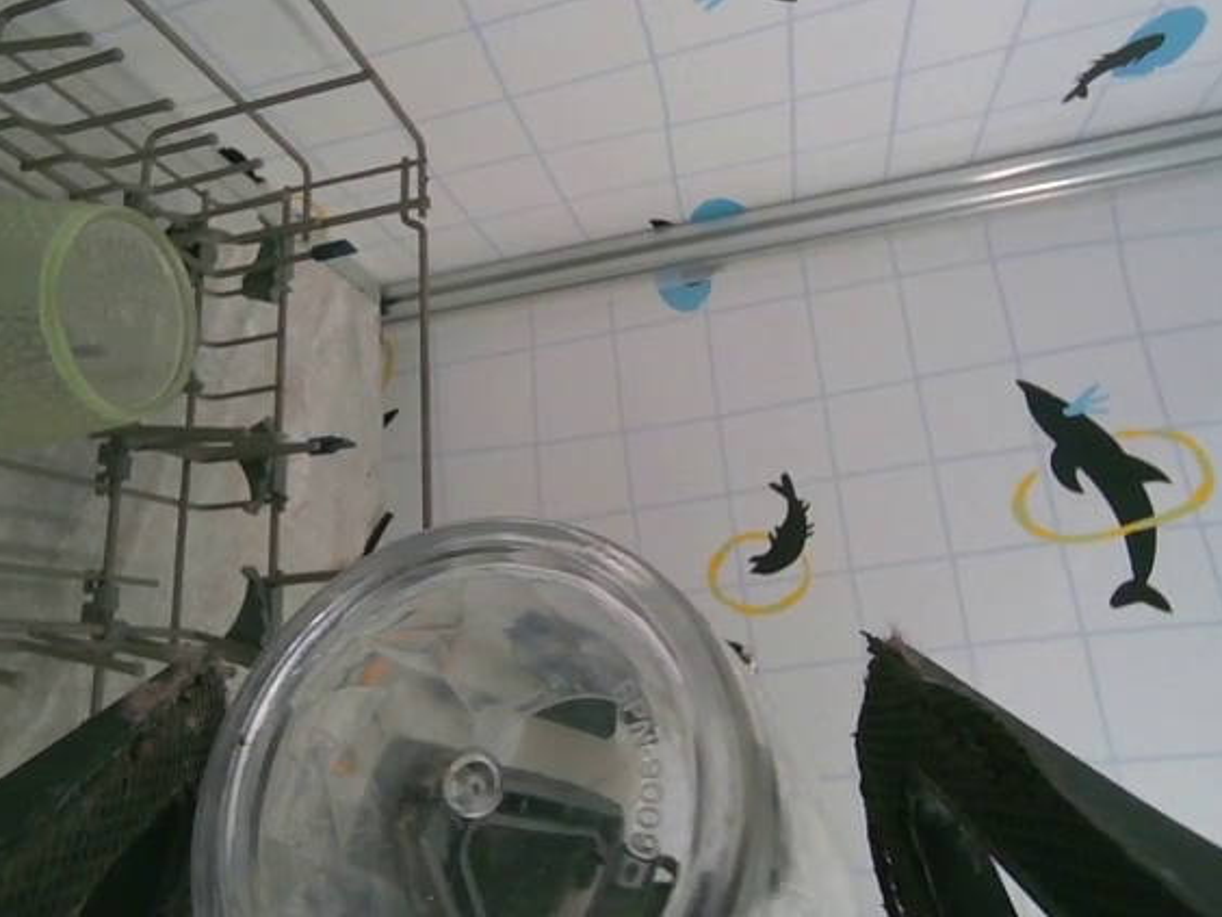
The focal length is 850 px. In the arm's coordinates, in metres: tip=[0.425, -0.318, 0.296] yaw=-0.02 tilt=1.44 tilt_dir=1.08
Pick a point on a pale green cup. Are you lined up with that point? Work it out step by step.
Pale green cup: at (18, 332)
Going straight down, the gripper lands at: (546, 693)
Error right in the image ≈ 0.019 m (as if seen from straight overhead; perspective puts the point's pixel left of the landing spot)
Error up in the image ≈ 0.099 m
Image right, in the arm's axes = (cos(yaw), sin(yaw)) = (cos(-0.02), sin(-0.02)) = (1.000, -0.020)
Image up, in the arm's axes = (-sin(yaw), cos(yaw)) = (0.020, 1.000)
Move = error right × image right + error up × image up = 0.019 × (1.000, -0.020) + 0.099 × (0.020, 1.000) = (0.021, 0.099) m
New position = tip + move = (0.425, -0.318) + (0.021, 0.099) = (0.446, -0.219) m
Length of the move = √(0.021² + 0.099²) = 0.101 m
Lined up (within 0.02 m)? 0.101 ≥ 0.02, so no
